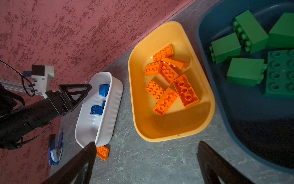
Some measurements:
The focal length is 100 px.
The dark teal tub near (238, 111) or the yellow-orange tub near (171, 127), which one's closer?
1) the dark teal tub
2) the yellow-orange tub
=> 1)
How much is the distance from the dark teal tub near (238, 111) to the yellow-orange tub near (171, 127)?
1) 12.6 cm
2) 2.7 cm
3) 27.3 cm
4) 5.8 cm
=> 1)
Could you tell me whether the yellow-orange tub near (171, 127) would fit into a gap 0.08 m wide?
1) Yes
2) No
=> 2)
